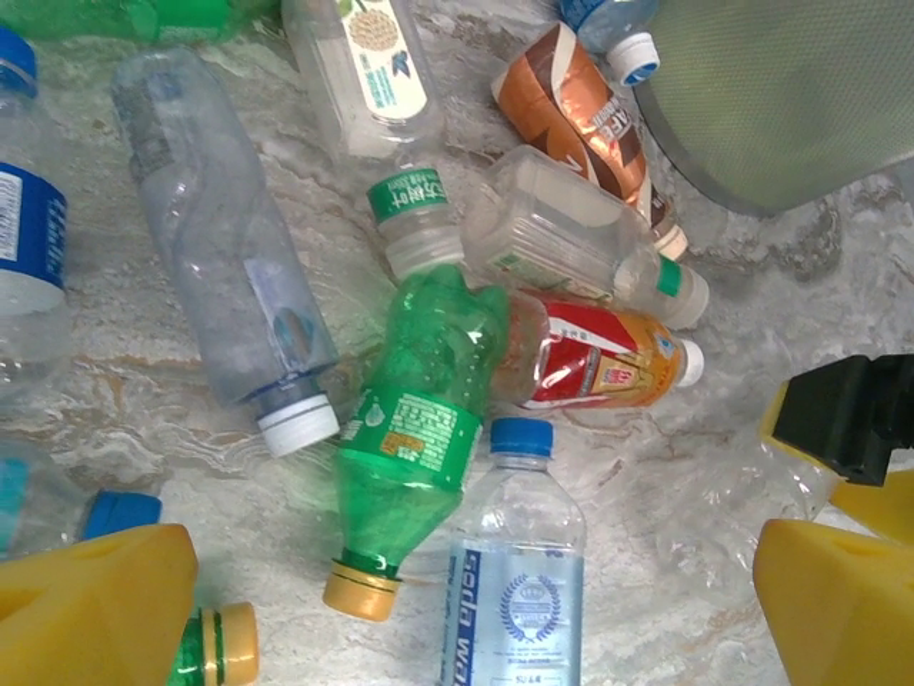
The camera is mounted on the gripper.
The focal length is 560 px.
Is the white cap at pixel (306, 422) left or right of the robot hand?
A) right B) left
B

quick check: the blue Pepsi label at pixel (33, 206) left or right of the tool tip
A) right B) left
B

What is the projected distance from the fingertips to the green bottle at pixel (410, 436) along the approach direction?
A) 68 mm B) 126 mm
B

Where's the green bottle at pixel (410, 436) relative to the claw, left or right?
A) right B) left
B

After going 82 mm forward, am I still short of the blue Pepsi label at pixel (33, 206)?
A) No B) Yes
B

how far is the white cap at pixel (306, 422) in front of gripper along the direction its pointing
A) 232 mm B) 130 mm
B

